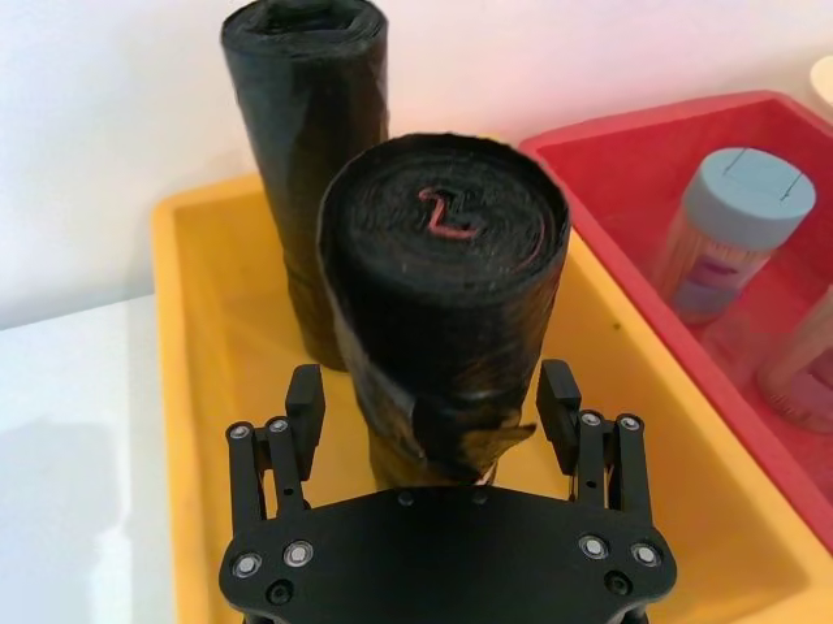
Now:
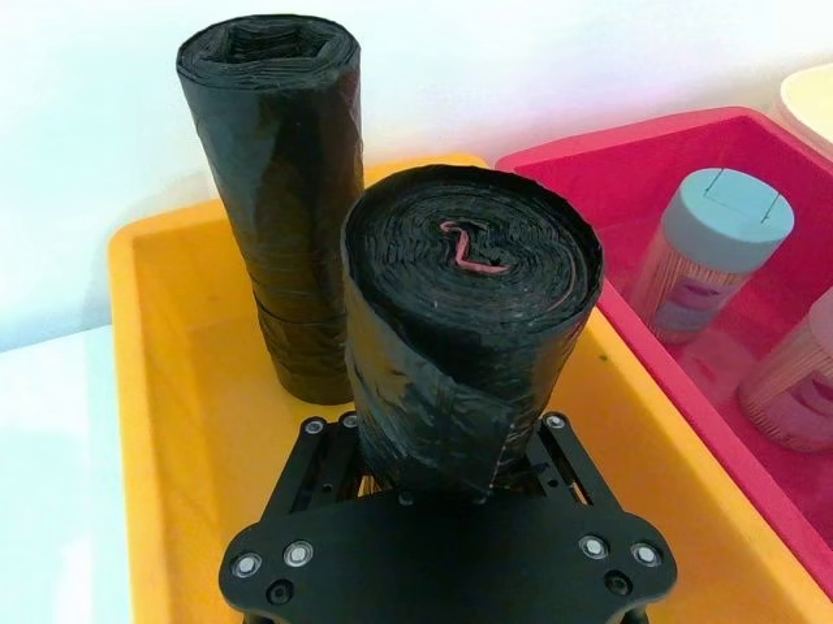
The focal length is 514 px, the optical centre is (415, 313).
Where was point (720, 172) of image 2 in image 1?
[742, 151]
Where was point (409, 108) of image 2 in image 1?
[435, 89]
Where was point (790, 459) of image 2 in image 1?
[807, 438]
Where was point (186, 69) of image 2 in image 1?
[229, 40]
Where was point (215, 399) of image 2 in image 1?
[247, 364]
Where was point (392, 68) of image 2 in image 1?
[420, 49]
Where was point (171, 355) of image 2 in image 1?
[207, 319]
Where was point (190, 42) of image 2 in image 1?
[234, 16]
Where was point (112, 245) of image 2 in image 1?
[154, 215]
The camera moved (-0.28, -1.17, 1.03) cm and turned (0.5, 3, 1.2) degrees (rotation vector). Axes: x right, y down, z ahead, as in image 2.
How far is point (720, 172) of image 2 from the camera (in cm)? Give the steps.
In image 1: (742, 151)
Lens distortion: small
Without the rotation = (742, 151) rotated by (-0.5, -3, -1.2) degrees = (701, 155)
Shift in x = 701 - 720 = -19 px
Pixels from centre = 701 - 415 = 286 px
Depth = (focal length * move right - pixels from centre * move ahead) / shift = (514 * (-0.28) - 286 * 1.03) / (-19) = (-143.92 - 294.58) / (-19) = -438.5 / (-19) = 23.1 cm
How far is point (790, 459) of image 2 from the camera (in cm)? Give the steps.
In image 1: (807, 438)
Lens distortion: small
Without the rotation = (807, 438) rotated by (-0.5, -3, -1.2) degrees = (769, 430)
Shift in y = 430 - 459 = -29 px
Pixels from centre = 430 - 313 = 117 px
Depth = (focal length * move down - pixels from centre * move ahead) / shift = (514 * (-1.17) - 117 * 1.03) / (-29) = (-601.38 - 120.51) / (-29) = -721.89 / (-29) = 24.9 cm
